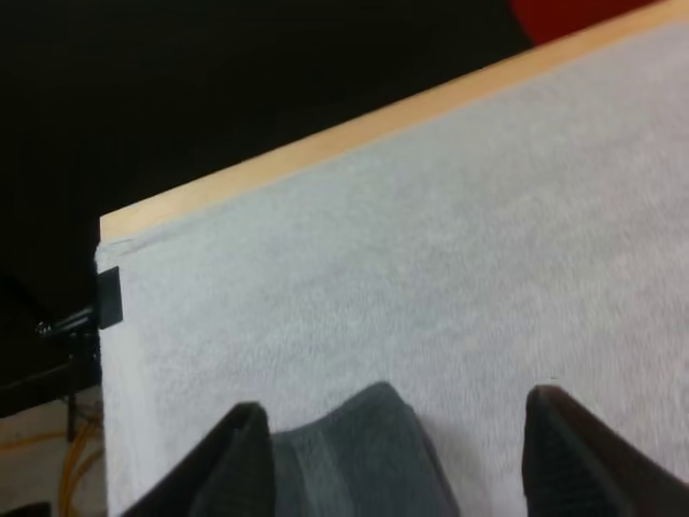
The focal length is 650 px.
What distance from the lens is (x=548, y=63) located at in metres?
0.670

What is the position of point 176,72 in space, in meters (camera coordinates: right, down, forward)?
(-0.256, -0.282, 0.949)

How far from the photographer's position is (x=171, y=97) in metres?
0.976

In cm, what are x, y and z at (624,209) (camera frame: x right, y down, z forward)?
(22.5, -4.9, 54.9)

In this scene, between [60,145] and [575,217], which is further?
[60,145]

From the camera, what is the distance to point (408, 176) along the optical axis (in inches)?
24.73

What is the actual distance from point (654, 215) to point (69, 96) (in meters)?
0.802

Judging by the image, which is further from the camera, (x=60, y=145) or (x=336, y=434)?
(x=60, y=145)

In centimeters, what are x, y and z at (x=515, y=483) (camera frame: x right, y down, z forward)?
(10.8, 14.4, 44.5)

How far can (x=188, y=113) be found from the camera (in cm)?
100.2

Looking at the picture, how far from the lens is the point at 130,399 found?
555mm

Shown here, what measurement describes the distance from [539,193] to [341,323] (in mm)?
209

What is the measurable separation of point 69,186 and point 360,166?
624mm

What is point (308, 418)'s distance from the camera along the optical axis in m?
0.507

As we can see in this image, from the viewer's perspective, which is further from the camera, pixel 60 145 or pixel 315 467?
pixel 60 145

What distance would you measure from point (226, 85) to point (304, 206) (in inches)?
16.67

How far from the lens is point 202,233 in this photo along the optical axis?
0.649 meters

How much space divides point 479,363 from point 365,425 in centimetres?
11.1

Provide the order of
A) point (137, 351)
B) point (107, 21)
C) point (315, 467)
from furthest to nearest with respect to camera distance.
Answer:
point (107, 21) → point (137, 351) → point (315, 467)

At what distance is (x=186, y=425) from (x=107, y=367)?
0.106 m

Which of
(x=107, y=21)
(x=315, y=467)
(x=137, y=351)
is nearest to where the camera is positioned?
(x=315, y=467)

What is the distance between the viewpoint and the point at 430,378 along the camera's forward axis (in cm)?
50.2

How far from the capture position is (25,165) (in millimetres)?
1021
